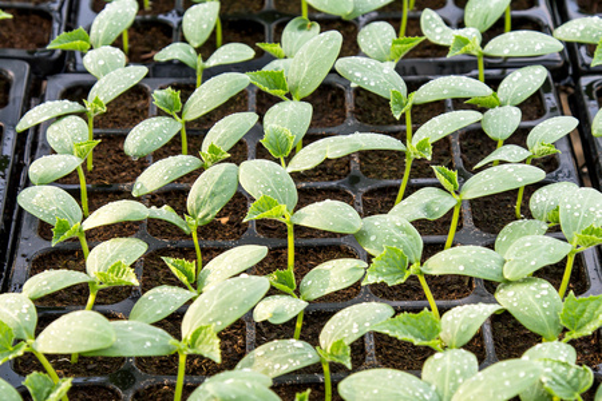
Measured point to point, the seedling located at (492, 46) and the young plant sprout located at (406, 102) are 2.8 inches apart.
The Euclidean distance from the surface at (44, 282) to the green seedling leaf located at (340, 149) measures 5.5 inches.
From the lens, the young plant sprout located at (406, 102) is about 21.2 inches away.
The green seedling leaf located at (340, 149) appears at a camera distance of 20.1 inches.
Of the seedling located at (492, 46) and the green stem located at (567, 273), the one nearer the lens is the green stem.
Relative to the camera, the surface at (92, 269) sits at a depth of 19.0 inches.
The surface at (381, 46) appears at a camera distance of 23.1 inches.
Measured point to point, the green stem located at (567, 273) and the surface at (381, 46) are 6.4 inches apart.
